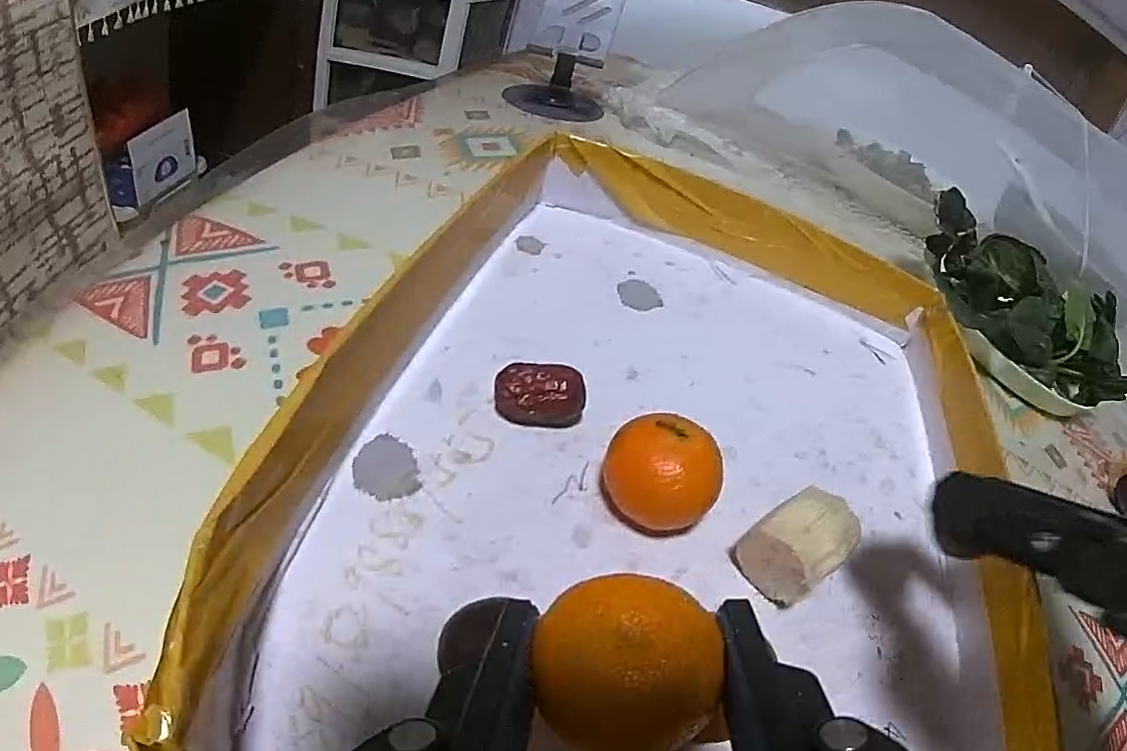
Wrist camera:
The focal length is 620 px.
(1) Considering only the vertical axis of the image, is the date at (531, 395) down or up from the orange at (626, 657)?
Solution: Up.
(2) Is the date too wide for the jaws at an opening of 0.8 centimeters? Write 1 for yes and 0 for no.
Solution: 1
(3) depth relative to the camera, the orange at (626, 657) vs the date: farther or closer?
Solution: Closer.
